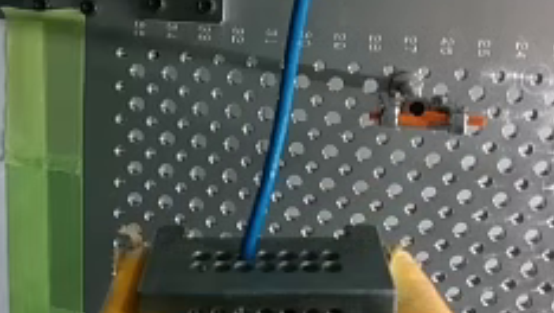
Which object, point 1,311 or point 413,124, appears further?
point 1,311

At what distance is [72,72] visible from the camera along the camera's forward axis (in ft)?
1.431

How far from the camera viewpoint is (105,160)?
0.442 meters

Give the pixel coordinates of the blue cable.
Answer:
(285, 98)

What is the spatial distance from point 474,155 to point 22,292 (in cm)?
30.0

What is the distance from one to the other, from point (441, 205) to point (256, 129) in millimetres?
118

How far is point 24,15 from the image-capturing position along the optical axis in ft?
1.415

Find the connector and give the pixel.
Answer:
(266, 276)

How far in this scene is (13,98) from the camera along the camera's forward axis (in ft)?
1.455

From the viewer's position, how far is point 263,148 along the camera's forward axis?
434 millimetres

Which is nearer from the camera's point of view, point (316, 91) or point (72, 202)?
point (316, 91)

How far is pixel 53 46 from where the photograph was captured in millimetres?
435

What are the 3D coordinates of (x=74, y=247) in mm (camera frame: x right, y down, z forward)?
(-131, 59, 454)

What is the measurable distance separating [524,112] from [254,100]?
0.506 feet

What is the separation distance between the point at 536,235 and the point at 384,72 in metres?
0.130

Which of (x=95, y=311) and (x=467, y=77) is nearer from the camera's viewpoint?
(x=467, y=77)

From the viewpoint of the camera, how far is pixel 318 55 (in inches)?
16.43

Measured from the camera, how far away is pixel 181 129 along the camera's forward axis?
43.3 centimetres

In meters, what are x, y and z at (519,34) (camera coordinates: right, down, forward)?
(0.134, -0.067, 0.403)
